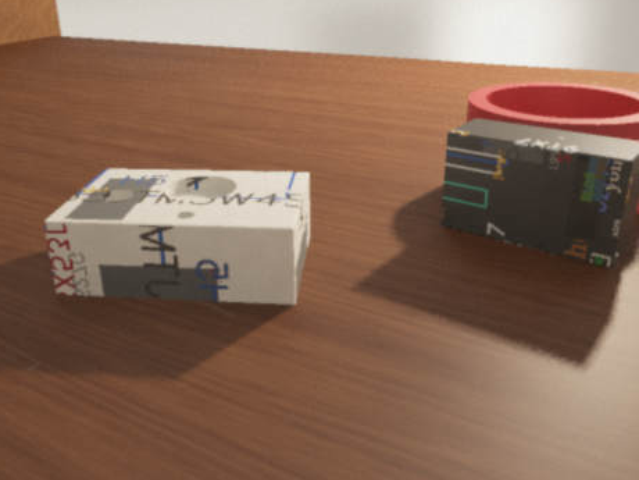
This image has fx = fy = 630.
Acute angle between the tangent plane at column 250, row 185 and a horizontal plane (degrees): 0
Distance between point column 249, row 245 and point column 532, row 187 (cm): 12.5
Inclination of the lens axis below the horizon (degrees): 25
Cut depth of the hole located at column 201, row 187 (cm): 0.6
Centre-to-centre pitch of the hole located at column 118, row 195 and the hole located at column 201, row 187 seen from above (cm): 3.4
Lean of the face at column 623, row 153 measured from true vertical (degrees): 88
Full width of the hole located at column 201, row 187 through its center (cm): 3.1
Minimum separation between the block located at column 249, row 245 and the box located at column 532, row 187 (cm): 6.3
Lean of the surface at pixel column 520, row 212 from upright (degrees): 0
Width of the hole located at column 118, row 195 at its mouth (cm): 1.3
